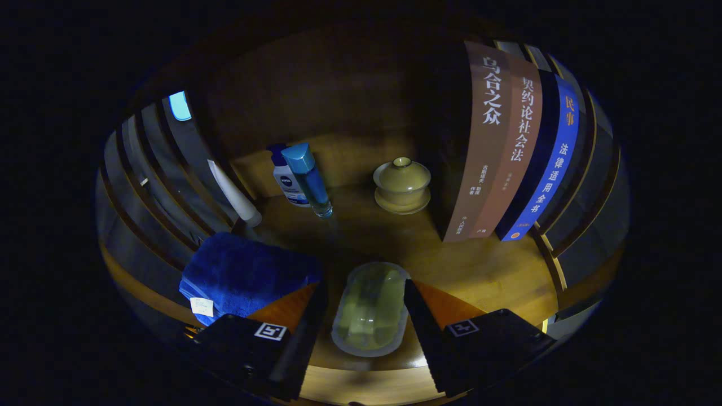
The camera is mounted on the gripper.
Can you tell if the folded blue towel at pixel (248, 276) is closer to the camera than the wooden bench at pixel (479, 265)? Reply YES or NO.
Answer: YES.
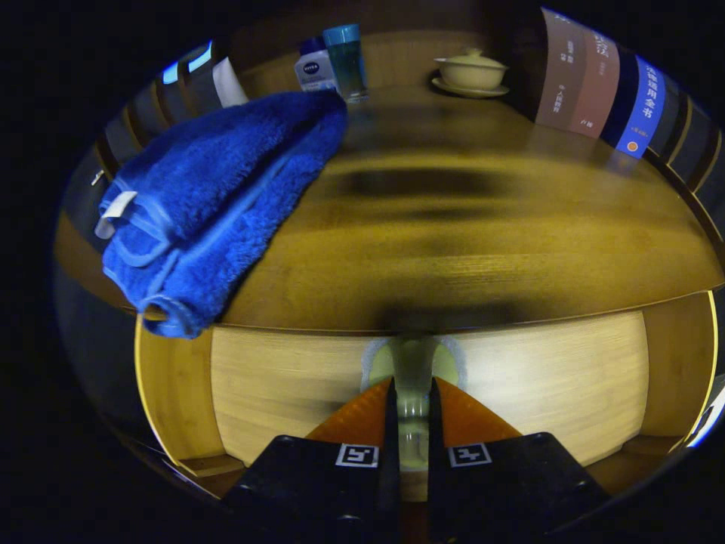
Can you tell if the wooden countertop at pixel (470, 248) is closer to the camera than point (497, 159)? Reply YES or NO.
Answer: YES.
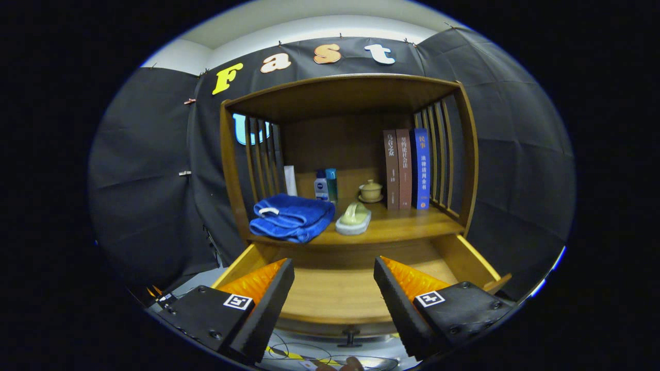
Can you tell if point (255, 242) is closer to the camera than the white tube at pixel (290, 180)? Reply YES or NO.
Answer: YES.
